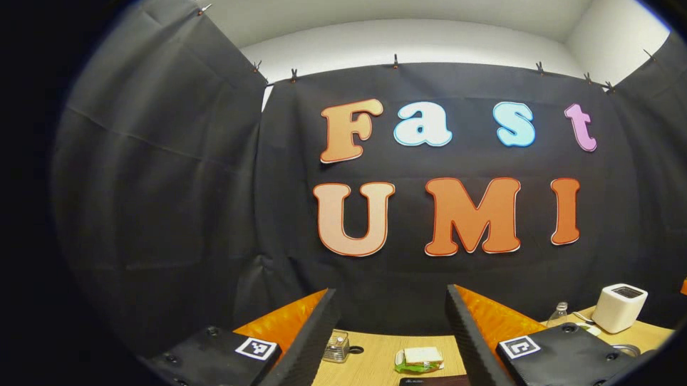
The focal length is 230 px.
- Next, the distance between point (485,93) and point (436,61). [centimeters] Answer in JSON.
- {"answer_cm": 38.0}
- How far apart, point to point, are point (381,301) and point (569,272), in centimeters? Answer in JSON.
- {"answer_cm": 77.5}
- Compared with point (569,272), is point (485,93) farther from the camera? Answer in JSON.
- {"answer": true}
